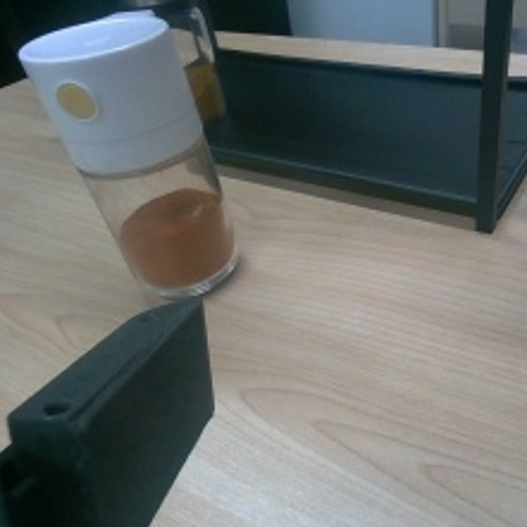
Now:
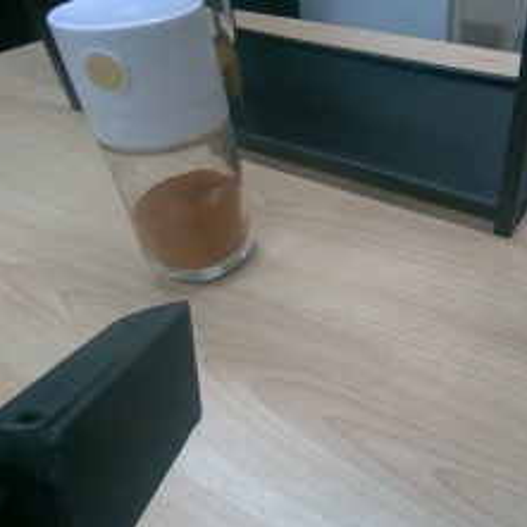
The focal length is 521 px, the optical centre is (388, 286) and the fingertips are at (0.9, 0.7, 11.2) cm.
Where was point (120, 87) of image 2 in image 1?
[92, 114]
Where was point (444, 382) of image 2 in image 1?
[430, 379]
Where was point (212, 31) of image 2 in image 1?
[193, 54]
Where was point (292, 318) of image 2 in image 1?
[279, 327]
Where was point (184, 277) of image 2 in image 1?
[173, 295]
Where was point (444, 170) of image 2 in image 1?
[425, 172]
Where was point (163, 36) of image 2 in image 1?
[130, 63]
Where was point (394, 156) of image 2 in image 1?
[376, 161]
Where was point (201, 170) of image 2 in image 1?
[183, 189]
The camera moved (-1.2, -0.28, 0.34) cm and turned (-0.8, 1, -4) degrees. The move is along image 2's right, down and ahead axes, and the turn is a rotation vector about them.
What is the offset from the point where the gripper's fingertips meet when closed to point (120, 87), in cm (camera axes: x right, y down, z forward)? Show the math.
Match in image 1: (92, 114)
Lens distortion: small
With the camera's turn undone = (92, 114) rotated by (0.8, -1, 4) degrees = (92, 83)
Parallax in x = 92 − 120 = -28 px
Pixels from centre = 92 − 388 = -296 px
Depth = (focal length × move right − pixels from centre × move ahead) ÷ parallax = (521 × (-1.2) − (-296) × 0.34) ÷ (-28) = (-625.2 − (-100.64)) ÷ (-28) = -524.56 ÷ (-28) = 18.7 cm
Right of the camera = (x − centre x) × depth ÷ focal length = (120 − 388) × 18.7 ÷ 521 = -9.6 cm
Down from the camera = (y − centre y) × depth ÷ focal length = (87 − 286) × 18.7 ÷ 521 = -7.1 cm
From the fingertips = (right, down, depth) − fingertips = (-9.6, -7.1, 18.7) − (0.9, 0.7, 11.2) = (-10.5, -7.8, 7.5) cm
Would closing now pinch that exact spot? no
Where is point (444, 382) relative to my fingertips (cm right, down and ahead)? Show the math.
Match in image 1: (430, 379)
Lens distortion: small
With the camera's turn undone = (430, 379) rotated by (0.8, -1, 4) degrees = (414, 374)
Parallax in x = 414 − 444 = -30 px
Pixels from centre = 414 − 388 = 26 px
Depth = (focal length × move right − pixels from centre × move ahead) ÷ parallax = (521 × (-1.2) − 26 × 0.34) ÷ (-30) = (-625.2 − 8.84) ÷ (-30) = -634.04 ÷ (-30) = 21.1 cm
Right of the camera = (x − centre x) × depth ÷ focal length = (444 − 388) × 21.1 ÷ 521 = 2.3 cm
Down from the camera = (y − centre y) × depth ÷ focal length = (382 − 286) × 21.1 ÷ 521 = 3.9 cm
From the fingertips = (right, down, depth) − fingertips = (2.3, 3.9, 21.1) − (0.9, 0.7, 11.2) = (1.4, 3.2, 9.9) cm
Would closing now pinch that exact spot? no
